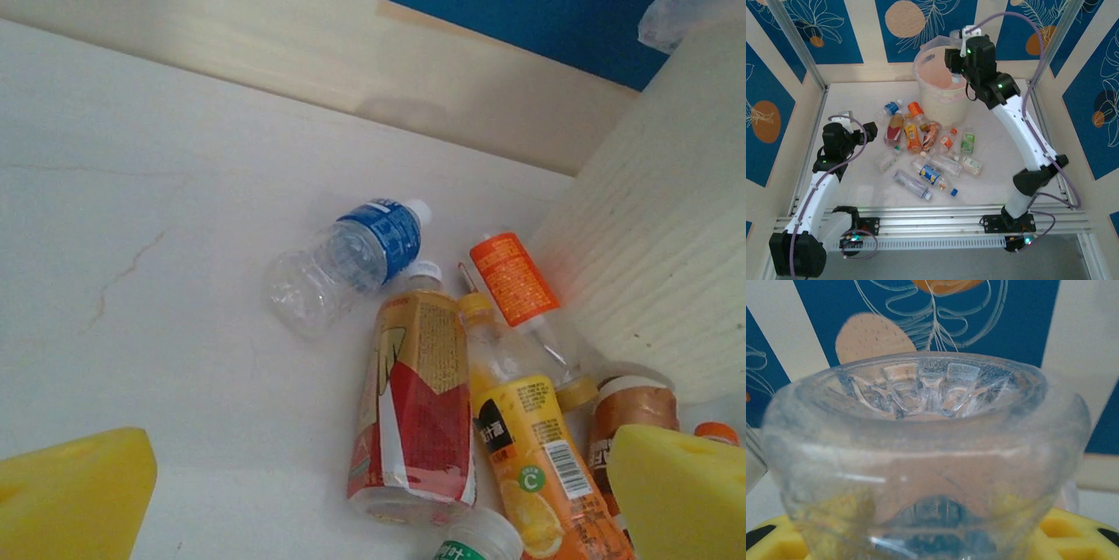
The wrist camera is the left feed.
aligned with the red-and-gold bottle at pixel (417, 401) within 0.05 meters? no
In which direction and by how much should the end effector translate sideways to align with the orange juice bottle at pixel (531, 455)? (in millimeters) About 96 millimeters to the right.
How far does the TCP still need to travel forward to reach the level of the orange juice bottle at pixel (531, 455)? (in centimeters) 14.1 centimeters or so.
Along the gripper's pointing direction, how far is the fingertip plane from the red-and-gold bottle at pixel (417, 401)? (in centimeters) 14.1 centimeters or so.
